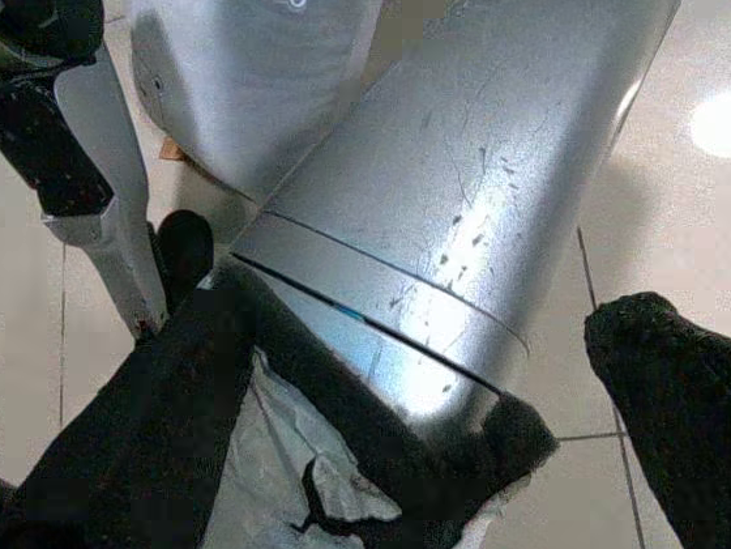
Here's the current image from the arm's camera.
Input: Which one's further back, the surface at x=174, y=28 or the surface at x=260, y=284? Return JSON.
Output: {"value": "surface at x=174, y=28"}
Input: Which one's further back, the surface at x=637, y=441 or the surface at x=368, y=21? Return JSON.
Output: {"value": "surface at x=368, y=21"}
Input: Which one's further back, the surface at x=298, y=72 or the surface at x=432, y=239? Return JSON.
Output: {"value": "surface at x=298, y=72"}
Input: Work out how far the surface at x=298, y=72 is from the surface at x=432, y=239. Measure in cm. Return JSON.
Output: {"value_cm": 35.9}
Input: The surface at x=182, y=8 — depth (cm)? Return JSON.
Output: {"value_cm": 41.0}
Input: Kindly provide the distance between the surface at x=182, y=8 and the surface at x=637, y=441. Measure in cm. Return JSON.
Output: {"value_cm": 43.8}
Input: how far the surface at x=174, y=28 from the surface at x=260, y=284
Measure in cm. Return JSON.
Output: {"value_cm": 39.7}
